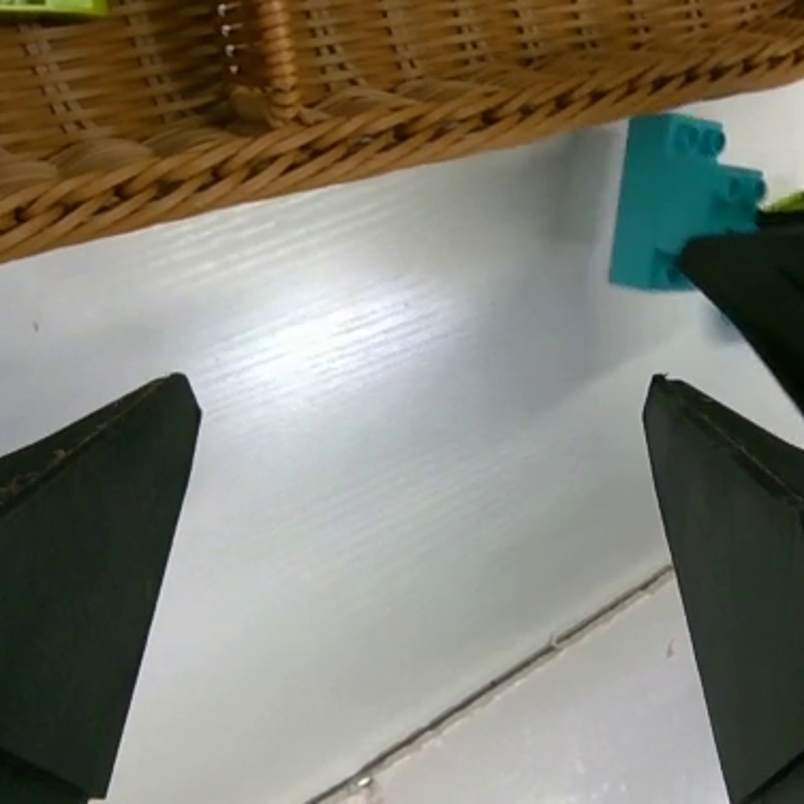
To get the cyan lego at pixel (676,195) out of the picture by the longest sideways route, do I slide it right or left?

Left

Because of the cyan lego at pixel (676,195), which side of the frame is the risky lane, left or right?

Right

